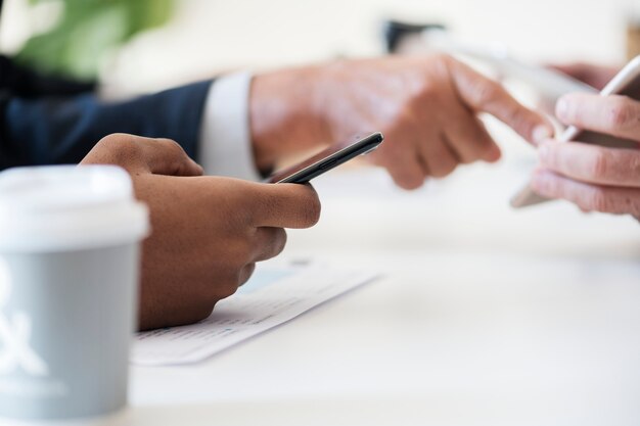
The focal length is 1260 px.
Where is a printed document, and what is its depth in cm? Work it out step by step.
Location: (247, 312)
Edges: (131, 361), (372, 273)
Apparent span = √((372 - 131)² + (361 - 273)²) = 257 px
Actual span ≈ 18.6 cm
Distance from the camera = focal length × actual span / apparent span = 1260 × 18.6 / 257 = 91.2 cm
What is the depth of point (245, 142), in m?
1.35
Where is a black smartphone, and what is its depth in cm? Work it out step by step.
Location: (325, 160)
Edges: (266, 181), (383, 137)
Apparent span = √((383 - 266)² + (181 - 137)²) = 125 px
Actual span ≈ 8.7 cm
Distance from the camera = focal length × actual span / apparent span = 1260 × 8.7 / 125 = 87.7 cm
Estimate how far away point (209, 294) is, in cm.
85.2
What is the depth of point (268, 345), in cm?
83.4
